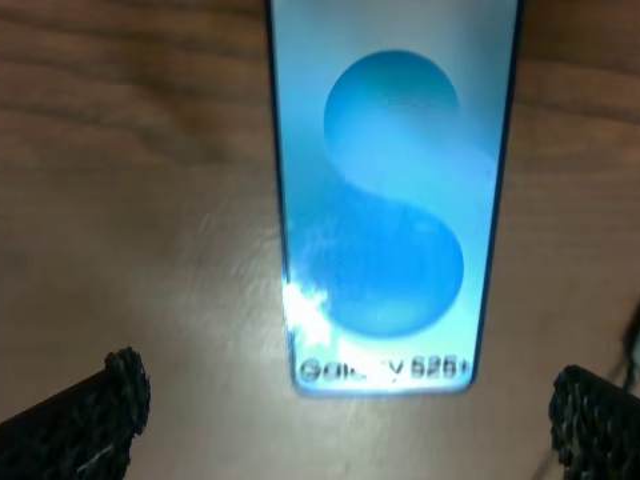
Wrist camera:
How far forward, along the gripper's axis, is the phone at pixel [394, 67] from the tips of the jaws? Roughly 2.6 inches
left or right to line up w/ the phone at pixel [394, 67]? Right
